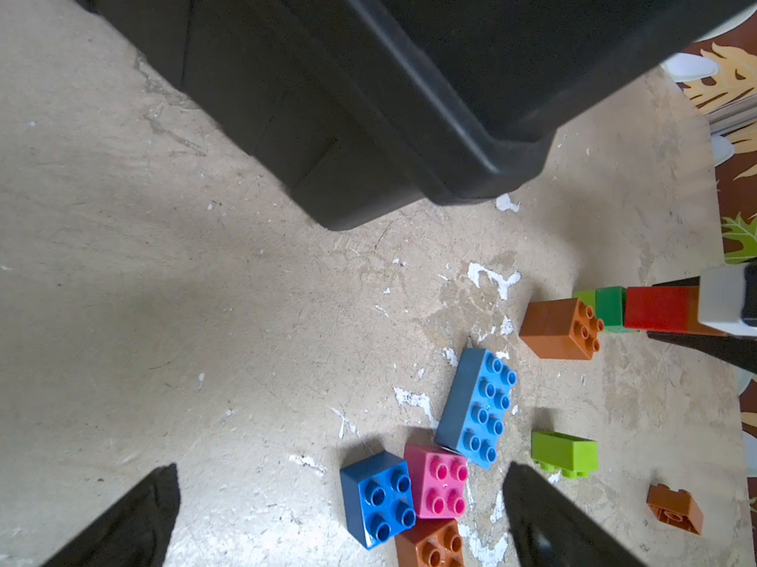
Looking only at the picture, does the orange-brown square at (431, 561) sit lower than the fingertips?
Yes.
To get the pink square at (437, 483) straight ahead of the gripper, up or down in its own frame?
Down.
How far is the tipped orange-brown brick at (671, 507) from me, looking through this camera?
About 32.7 centimeters.
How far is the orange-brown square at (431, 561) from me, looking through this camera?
About 18.5 centimeters.
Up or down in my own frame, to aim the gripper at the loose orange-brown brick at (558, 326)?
Down.
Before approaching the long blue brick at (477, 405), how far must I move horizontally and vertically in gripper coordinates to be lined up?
Right 8.2 centimeters, down 6.7 centimeters.
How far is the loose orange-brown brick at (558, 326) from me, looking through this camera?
About 24.9 centimeters.
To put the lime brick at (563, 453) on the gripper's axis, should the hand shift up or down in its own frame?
Down.
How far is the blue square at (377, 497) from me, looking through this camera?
About 17.2 centimeters.
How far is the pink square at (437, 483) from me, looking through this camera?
About 19.1 centimeters.
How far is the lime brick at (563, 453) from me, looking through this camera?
About 24.3 centimeters.
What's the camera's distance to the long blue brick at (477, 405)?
About 21.3 centimeters.
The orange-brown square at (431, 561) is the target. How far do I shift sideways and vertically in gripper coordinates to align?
Right 4.6 centimeters, down 11.7 centimeters.
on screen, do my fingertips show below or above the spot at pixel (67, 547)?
Above.
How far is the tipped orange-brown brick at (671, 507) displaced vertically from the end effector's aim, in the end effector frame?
Down 23.1 centimeters.
